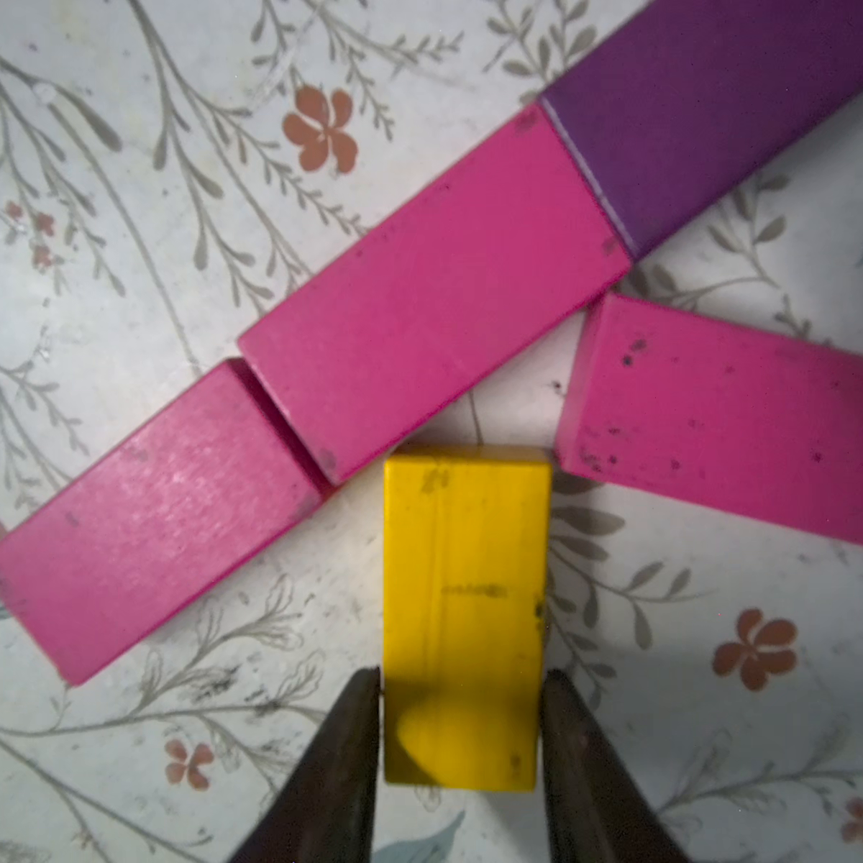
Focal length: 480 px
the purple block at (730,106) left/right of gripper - Right
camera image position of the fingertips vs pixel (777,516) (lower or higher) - Lower
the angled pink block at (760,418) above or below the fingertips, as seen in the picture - Above
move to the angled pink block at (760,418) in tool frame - Right by 4.8cm / up by 5.3cm / forward by 1.0cm
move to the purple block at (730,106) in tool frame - Right by 4.0cm / up by 9.5cm / forward by 2.4cm
